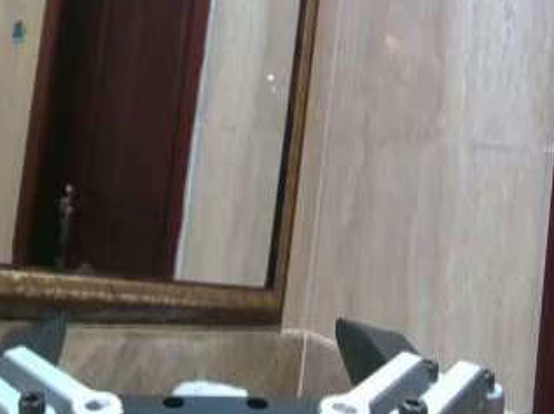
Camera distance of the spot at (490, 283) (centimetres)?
Approximately 90.5 centimetres
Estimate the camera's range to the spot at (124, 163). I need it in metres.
Approximately 1.537 metres
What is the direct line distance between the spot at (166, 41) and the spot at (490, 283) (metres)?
Approximately 0.918 metres
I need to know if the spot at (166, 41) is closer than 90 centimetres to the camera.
No
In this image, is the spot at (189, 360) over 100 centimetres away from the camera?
No
